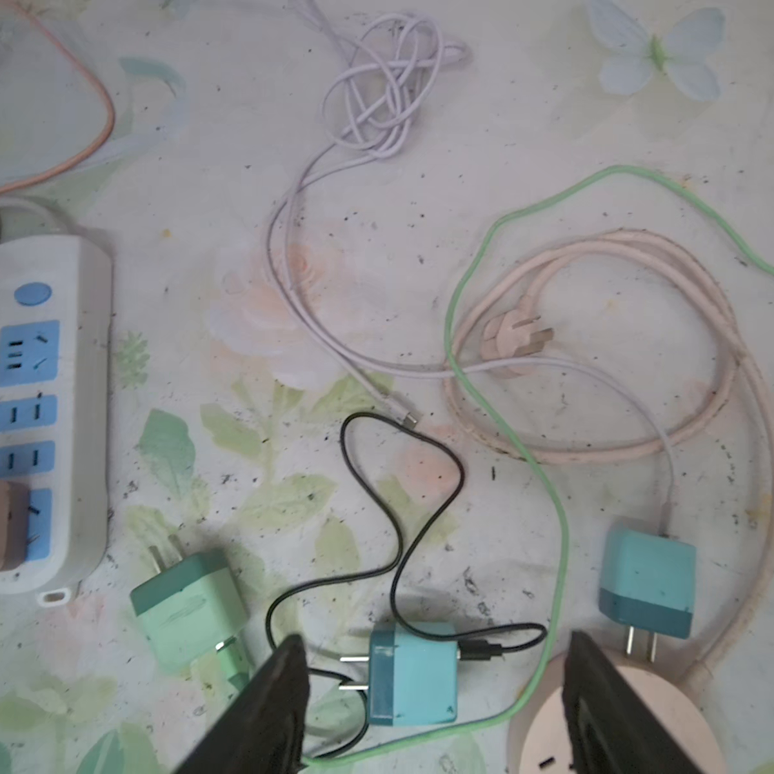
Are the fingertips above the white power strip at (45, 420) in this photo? no
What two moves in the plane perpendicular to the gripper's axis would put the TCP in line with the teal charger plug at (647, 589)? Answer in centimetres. right by 11.1 centimetres; down by 8.9 centimetres
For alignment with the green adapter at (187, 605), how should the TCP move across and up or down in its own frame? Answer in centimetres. left by 12.4 centimetres; down by 9.5 centimetres
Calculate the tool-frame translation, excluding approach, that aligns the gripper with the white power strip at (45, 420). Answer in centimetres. left by 21.1 centimetres; down by 2.4 centimetres
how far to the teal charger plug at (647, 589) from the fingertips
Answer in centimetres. 17.2 centimetres
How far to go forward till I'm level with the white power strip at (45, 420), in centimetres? 15.0 centimetres
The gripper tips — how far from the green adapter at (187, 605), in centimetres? 18.3 centimetres
